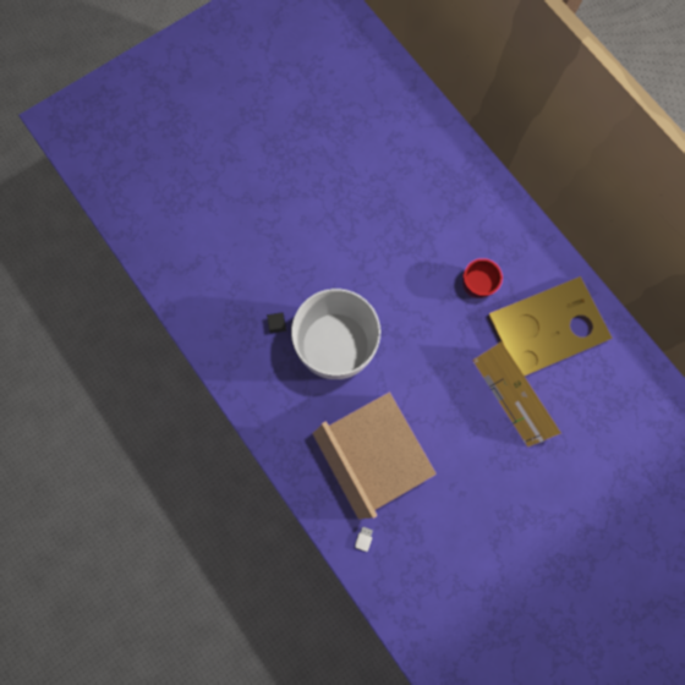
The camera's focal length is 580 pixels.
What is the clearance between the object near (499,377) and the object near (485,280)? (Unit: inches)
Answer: 2.8
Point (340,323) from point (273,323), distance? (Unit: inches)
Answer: 3.9
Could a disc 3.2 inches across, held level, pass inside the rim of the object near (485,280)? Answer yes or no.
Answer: no
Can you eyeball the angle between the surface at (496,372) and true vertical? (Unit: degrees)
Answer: 30
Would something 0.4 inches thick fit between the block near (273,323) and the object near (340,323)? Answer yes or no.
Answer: yes
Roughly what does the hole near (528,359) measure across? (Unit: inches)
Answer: 1.0
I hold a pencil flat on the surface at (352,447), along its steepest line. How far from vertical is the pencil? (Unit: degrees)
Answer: 90
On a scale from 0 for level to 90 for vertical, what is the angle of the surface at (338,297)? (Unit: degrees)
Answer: 87
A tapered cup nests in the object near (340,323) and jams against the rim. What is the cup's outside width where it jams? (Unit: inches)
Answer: 4.4
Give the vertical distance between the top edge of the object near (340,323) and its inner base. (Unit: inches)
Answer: 3.6
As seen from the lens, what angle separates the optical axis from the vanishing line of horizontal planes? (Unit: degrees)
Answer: 78
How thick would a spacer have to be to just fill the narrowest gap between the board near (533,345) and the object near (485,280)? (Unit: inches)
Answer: 0.9
